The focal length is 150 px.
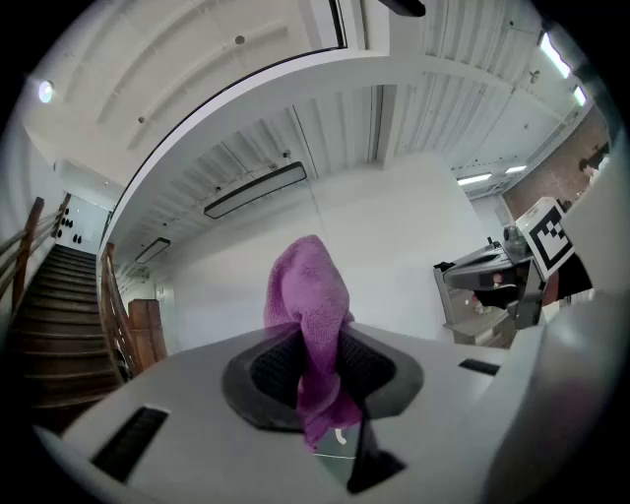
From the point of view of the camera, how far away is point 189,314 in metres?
1.852

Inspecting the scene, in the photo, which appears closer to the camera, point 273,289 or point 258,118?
point 273,289

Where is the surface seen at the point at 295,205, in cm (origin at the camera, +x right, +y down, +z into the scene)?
(-25.0, -57.5, 183.6)

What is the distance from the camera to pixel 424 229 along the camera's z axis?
1.413 meters

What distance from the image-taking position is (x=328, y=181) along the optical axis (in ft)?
5.957

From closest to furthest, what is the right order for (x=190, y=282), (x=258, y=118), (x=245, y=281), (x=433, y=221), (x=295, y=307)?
(x=295, y=307) → (x=258, y=118) → (x=433, y=221) → (x=245, y=281) → (x=190, y=282)

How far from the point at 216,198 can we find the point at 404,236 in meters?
2.257

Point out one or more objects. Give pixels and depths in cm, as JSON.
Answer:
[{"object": "cloth", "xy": [309, 324], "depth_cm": 9.5}]

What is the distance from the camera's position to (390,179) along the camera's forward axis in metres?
1.636

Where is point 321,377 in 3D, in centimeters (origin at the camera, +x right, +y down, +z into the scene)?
(0.4, 9.4, 9.0)

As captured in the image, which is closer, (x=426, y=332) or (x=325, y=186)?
(x=426, y=332)

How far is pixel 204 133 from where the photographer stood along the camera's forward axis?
72.3cm

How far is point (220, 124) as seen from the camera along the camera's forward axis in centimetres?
72.0

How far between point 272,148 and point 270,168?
0.807 feet

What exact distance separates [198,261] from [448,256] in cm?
339.7

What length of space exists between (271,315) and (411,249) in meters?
1.665

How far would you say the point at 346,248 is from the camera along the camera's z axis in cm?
156.4

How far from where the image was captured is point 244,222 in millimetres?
1966
